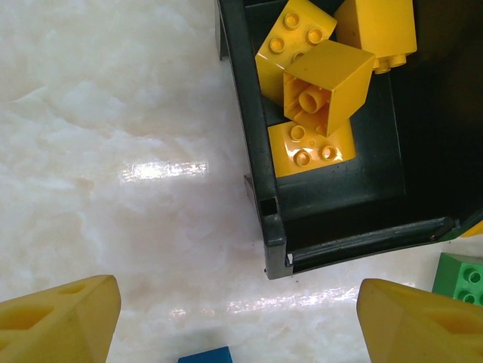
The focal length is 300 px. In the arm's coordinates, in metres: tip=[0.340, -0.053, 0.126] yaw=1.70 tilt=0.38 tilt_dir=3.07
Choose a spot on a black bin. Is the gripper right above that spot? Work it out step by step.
Black bin: pixel (256, 166)
Going straight down, the gripper lands at: (225, 219)
Gap right in the image ~ 0.010 m
Gap up in the image ~ 0.038 m
Image right, in the arm's axes = (cos(yaw), sin(yaw)) = (cos(1.70), sin(1.70)) = (-0.129, 0.992)
Image up, in the arm's axes = (-sin(yaw), cos(yaw)) = (-0.992, -0.129)
Move = gap right * image right + gap up * image up = 0.010 * (-0.129, 0.992) + 0.038 * (-0.992, -0.129) = (-0.039, 0.005) m
Goal = tip + move = (0.340, -0.053) + (-0.039, 0.005) = (0.301, -0.048) m
Length of the move = sqrt((-0.039)**2 + 0.005**2) = 0.039 m
Lined up (within 0.02 m)? 0.039 >= 0.02, so no
